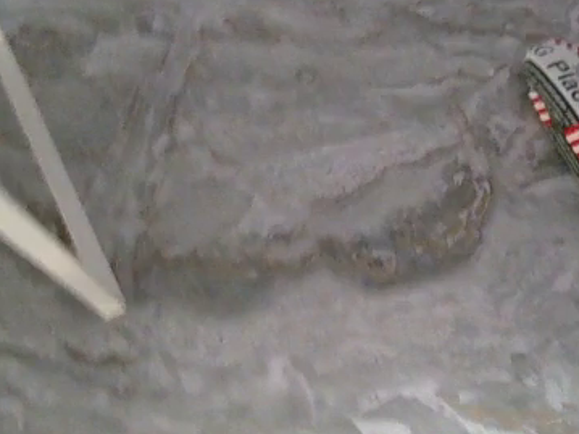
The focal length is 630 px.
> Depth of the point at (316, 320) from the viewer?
35.5 centimetres
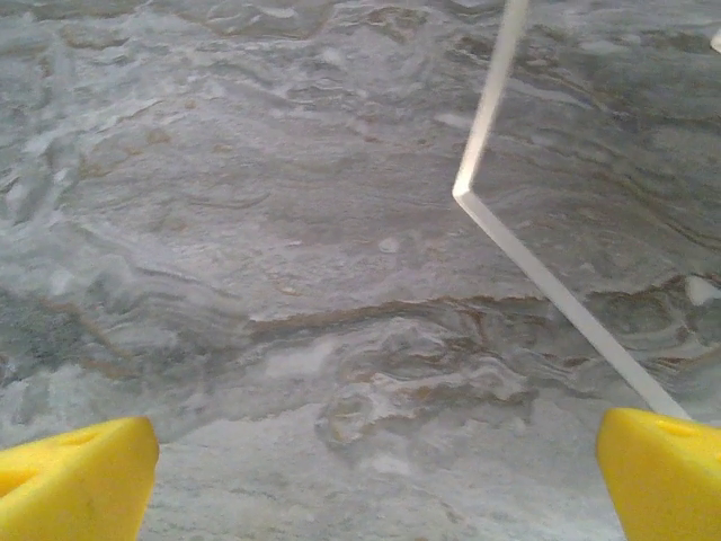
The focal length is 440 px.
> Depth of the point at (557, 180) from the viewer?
28.3 centimetres
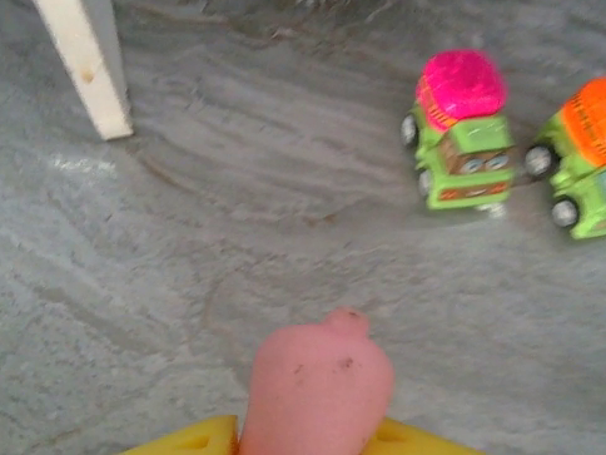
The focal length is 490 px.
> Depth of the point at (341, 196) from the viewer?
18.5 centimetres
